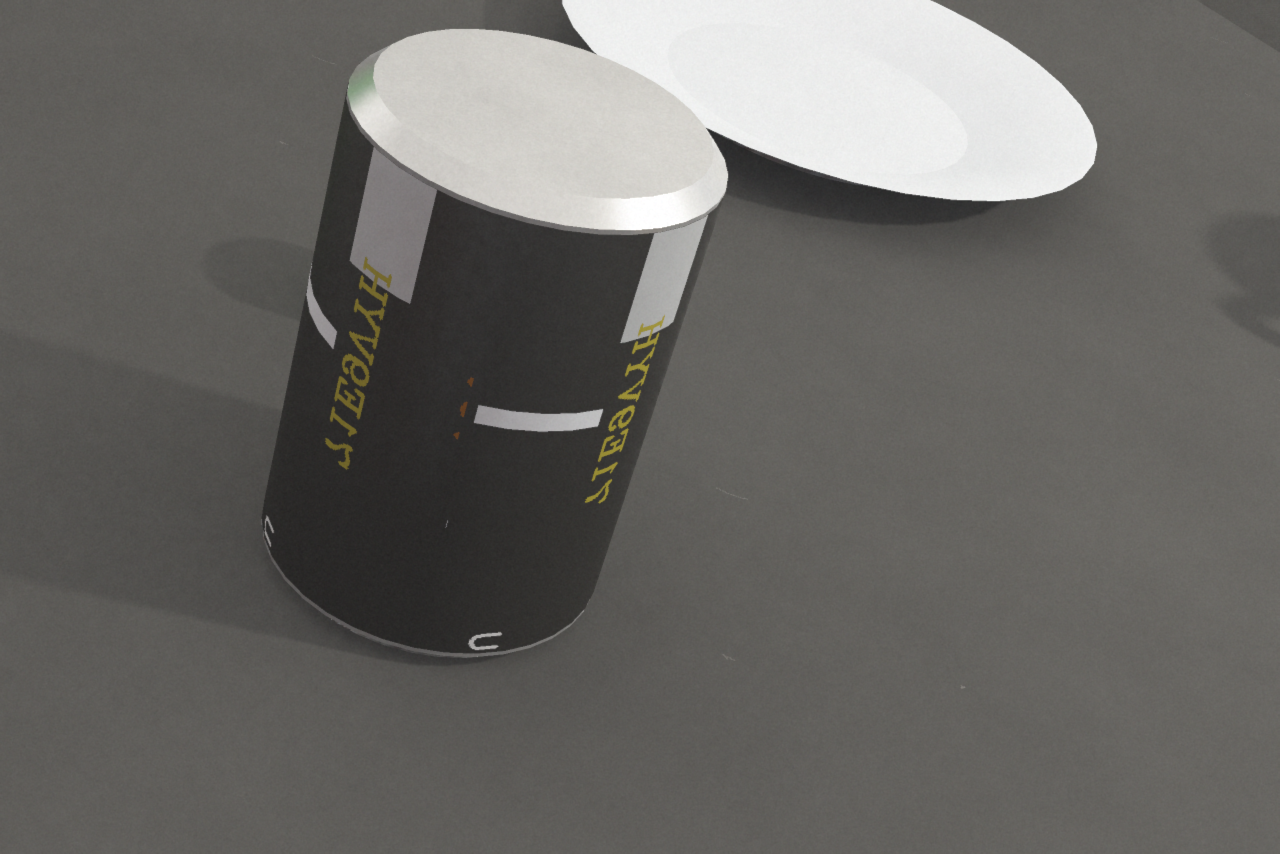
### How far off is the can at x=483, y=337 from whoever took this picture in mm? Leave out the unit.
348

### Edge to edge, how wide is the can at x=483, y=337 in mm? Leave out the unit.
71

### Along whichever side is longest, how long is the can at x=483, y=337 in mm? Leave out the unit.
126

